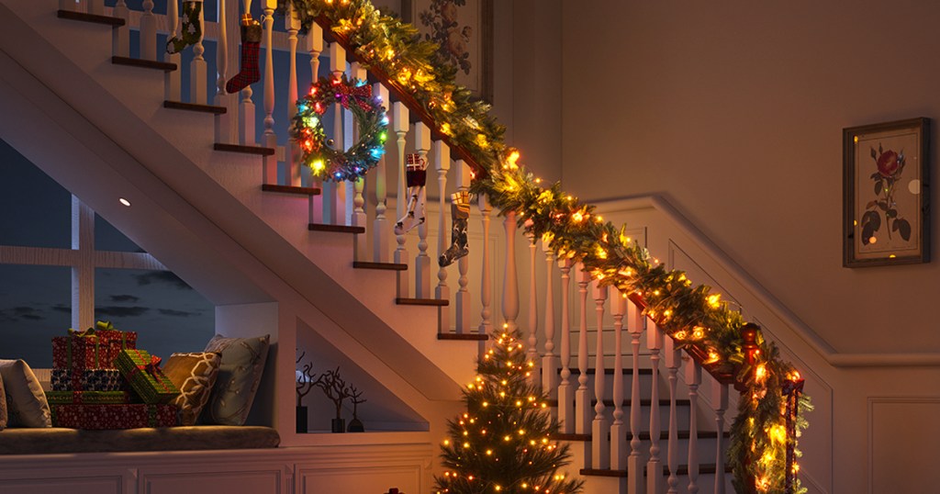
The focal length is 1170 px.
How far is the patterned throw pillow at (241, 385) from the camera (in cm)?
514.5
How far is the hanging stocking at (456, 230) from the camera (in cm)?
498.4
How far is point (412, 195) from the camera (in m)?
4.922
